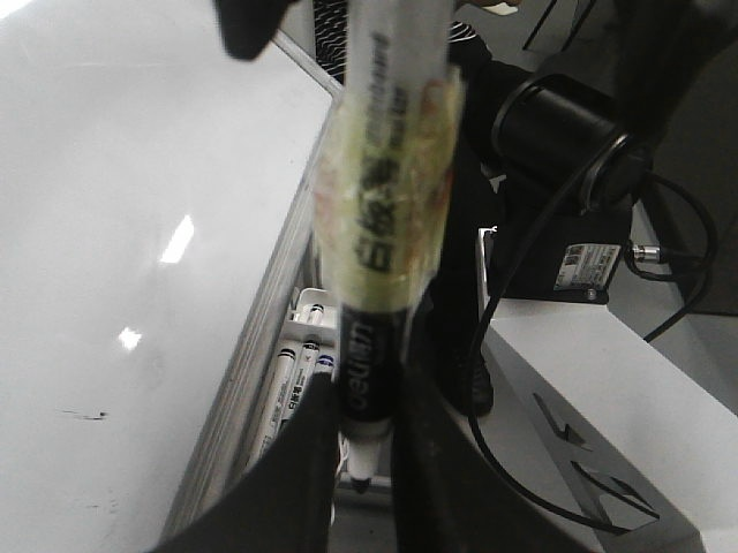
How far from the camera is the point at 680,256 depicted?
447mm

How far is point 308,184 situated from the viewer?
0.390m

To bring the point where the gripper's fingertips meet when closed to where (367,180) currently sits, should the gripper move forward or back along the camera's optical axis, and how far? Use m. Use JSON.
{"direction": "back", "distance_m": 0.036}

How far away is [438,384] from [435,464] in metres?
1.194

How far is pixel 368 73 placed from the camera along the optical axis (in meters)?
0.075

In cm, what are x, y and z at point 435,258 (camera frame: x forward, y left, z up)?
(9.5, -1.1, -0.1)

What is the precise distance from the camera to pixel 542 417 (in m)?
0.454

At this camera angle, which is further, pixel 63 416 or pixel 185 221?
pixel 185 221

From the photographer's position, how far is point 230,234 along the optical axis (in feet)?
1.051

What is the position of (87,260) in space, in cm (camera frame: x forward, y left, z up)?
(25.1, 12.4, -0.3)

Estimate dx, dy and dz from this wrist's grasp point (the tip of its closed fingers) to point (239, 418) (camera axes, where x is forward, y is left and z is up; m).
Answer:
(0.145, 0.059, -0.043)

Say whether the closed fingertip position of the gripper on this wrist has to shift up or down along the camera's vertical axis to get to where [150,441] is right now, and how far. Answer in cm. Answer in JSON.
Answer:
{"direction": "down", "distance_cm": 4.3}

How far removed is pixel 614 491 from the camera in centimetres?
44.6

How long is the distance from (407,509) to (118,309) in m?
0.194

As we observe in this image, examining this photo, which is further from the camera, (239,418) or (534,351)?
(534,351)

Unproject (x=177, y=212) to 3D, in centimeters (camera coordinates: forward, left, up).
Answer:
(30.0, 10.2, 2.1)

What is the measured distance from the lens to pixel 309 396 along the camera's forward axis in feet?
0.326

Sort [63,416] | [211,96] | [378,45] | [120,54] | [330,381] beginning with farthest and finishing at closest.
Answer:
1. [211,96]
2. [120,54]
3. [63,416]
4. [330,381]
5. [378,45]

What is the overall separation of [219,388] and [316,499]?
8.06 inches

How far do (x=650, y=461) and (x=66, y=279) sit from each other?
38.7cm

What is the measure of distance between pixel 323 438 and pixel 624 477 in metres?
0.416

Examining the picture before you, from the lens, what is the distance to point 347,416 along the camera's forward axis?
10.6 cm

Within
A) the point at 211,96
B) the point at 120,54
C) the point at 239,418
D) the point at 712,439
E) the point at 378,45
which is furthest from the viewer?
the point at 712,439

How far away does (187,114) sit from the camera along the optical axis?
13.49 inches

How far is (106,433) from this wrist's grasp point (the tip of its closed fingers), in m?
0.150

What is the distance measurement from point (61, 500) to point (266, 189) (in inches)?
8.28

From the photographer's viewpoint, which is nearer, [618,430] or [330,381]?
[330,381]
